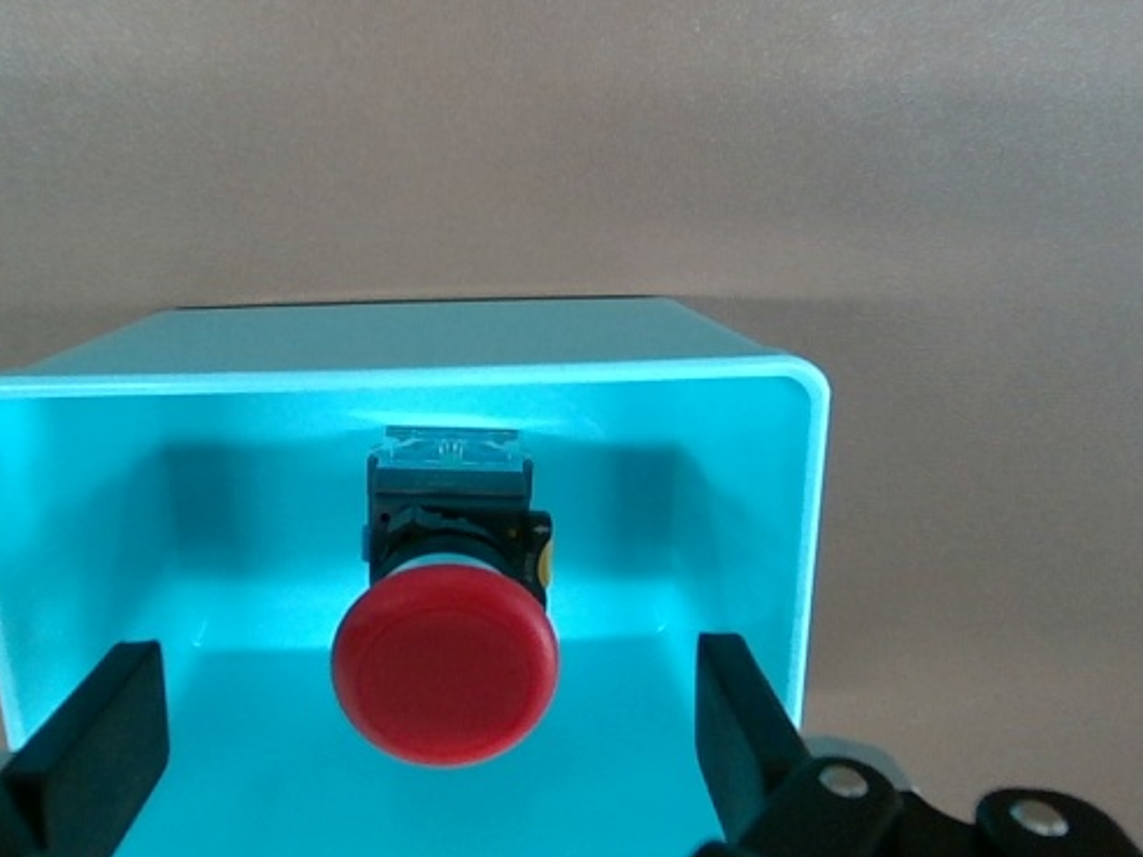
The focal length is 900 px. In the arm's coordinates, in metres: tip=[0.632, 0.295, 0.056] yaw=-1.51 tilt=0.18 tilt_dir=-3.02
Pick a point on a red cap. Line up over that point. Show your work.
Red cap: at (447, 651)
Spot straight below the gripper: (436, 659)
Error right in the image ≈ 0.003 m
Error up in the image ≈ 0.012 m
Image right, in the arm's axes = (cos(yaw), sin(yaw)) = (cos(-1.51), sin(-1.51)) = (0.061, -0.998)
Image up, in the arm's axes = (-sin(yaw), cos(yaw)) = (0.998, 0.061)
Move = error right × image right + error up × image up = 0.003 × (0.061, -0.998) + 0.012 × (0.998, 0.061) = (0.012, -0.002) m
Goal = tip + move = (0.632, 0.295) + (0.012, -0.002) = (0.644, 0.293) m
Distance to move = √(0.012² + (-0.002)²) = 0.012 m
Already lined up (within 0.02 m)? 0.012 < 0.02, so yes
